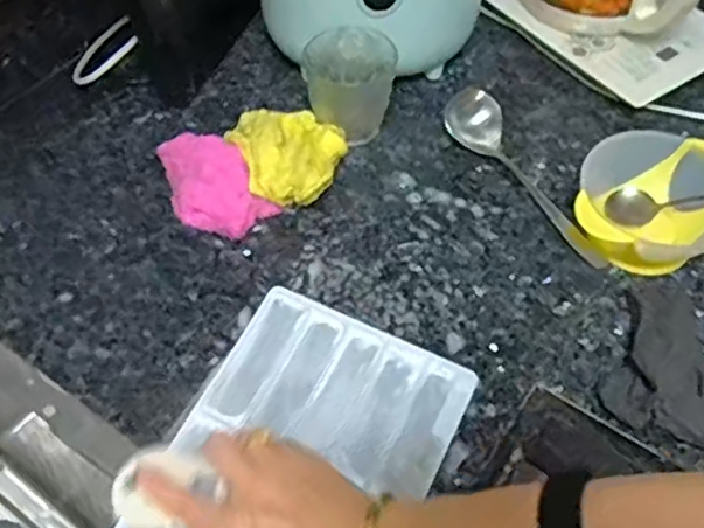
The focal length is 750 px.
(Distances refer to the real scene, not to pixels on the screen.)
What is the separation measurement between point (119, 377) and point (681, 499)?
38.3cm

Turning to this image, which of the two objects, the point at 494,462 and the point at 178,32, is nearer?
the point at 494,462

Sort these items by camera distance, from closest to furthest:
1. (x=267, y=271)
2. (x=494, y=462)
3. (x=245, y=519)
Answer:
(x=245, y=519) → (x=494, y=462) → (x=267, y=271)

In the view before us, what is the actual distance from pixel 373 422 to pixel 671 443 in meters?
0.21

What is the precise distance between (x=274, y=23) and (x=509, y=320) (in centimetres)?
35.3

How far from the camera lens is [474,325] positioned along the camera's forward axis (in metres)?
0.58

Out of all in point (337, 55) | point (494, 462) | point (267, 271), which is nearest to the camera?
point (494, 462)

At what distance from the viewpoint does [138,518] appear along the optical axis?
1.495 ft

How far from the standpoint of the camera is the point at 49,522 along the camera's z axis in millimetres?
690

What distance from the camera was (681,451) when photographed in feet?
1.70

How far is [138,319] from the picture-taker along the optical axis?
576mm

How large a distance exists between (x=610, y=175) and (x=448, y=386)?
250 millimetres

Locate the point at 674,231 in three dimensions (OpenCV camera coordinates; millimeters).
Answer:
(274, -27, 633)

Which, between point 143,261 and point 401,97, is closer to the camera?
point 143,261

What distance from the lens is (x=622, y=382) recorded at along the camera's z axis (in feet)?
1.79

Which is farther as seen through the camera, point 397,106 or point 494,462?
point 397,106

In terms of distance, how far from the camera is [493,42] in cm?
78.7

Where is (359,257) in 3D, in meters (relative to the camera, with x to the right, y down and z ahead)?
(0.006, -0.005, 0.617)

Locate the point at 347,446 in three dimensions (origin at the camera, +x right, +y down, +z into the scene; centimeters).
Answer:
(-0.3, 12.3, 50.1)

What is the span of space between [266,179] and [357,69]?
15.1cm

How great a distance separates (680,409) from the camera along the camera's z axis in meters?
0.52

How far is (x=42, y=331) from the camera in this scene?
0.57 m

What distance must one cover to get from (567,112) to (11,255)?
52.7 centimetres
